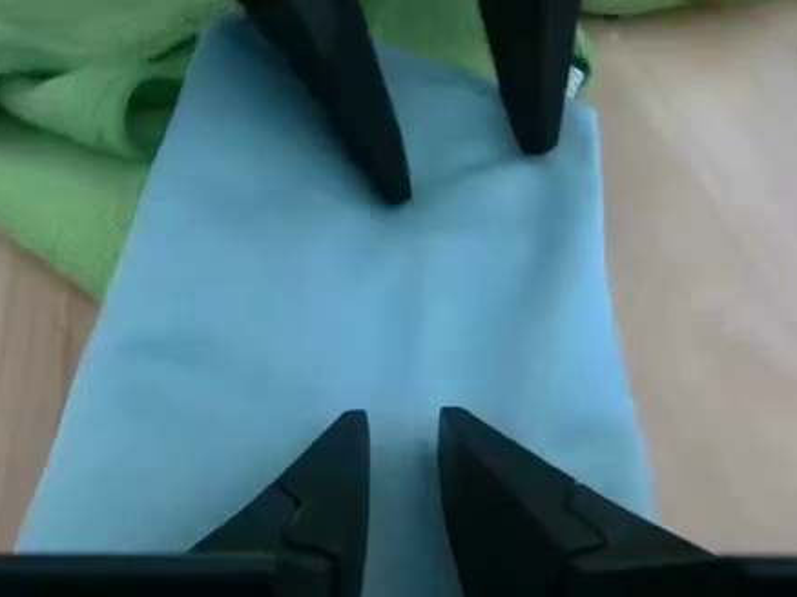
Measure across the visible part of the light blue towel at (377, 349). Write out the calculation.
Actual size ~ 11.3 cm
Edge pixels: (118, 270), (636, 429)
Size in the image = sqrt((636 - 118)**2 + (429 - 270)**2) = 542 px
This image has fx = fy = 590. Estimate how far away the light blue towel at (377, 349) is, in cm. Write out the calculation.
Distance = focal length * actual size / size in the image = 590 * 11.3 / 542 = 12.3 cm
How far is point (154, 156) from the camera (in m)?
0.139
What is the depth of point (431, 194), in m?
0.148
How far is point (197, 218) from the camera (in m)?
0.133
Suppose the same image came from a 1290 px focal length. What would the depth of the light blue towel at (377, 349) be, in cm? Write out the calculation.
Distance = focal length * actual size / size in the image = 1290 * 11.3 / 542 = 26.9 cm
